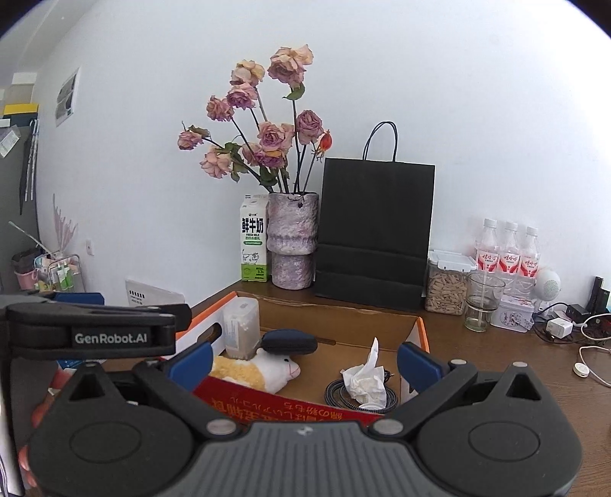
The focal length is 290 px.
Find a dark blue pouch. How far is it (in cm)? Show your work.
Position in the image: (289, 341)
Endpoints: (260, 341), (317, 344)
Size in the image = √((317 − 260)² + (344 − 341)²) = 57 px
True size ≈ 7.5 cm
Depth = focal length × true size ÷ size in the image = 290 × 7.5 ÷ 57 = 38.2 cm
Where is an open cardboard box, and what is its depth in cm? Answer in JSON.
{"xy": [418, 333], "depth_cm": 39.7}
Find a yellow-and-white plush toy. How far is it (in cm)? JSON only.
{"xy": [256, 369], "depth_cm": 32.9}
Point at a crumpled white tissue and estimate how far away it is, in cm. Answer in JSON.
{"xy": [367, 380], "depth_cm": 34.0}
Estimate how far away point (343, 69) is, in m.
0.610
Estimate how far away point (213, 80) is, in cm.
74.5
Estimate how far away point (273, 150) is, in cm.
54.2
